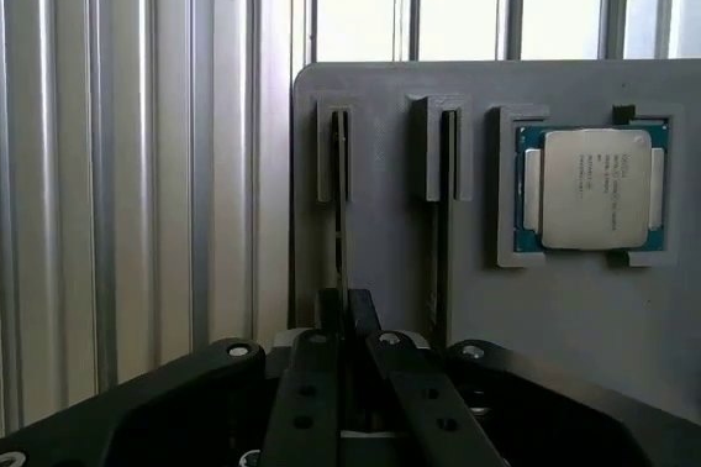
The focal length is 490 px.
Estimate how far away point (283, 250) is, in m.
0.19
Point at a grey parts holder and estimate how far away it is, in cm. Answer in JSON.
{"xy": [431, 122], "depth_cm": 16.0}
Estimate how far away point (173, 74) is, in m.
0.19
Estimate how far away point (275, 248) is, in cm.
19.4
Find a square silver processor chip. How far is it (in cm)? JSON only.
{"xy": [595, 168], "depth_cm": 16.9}
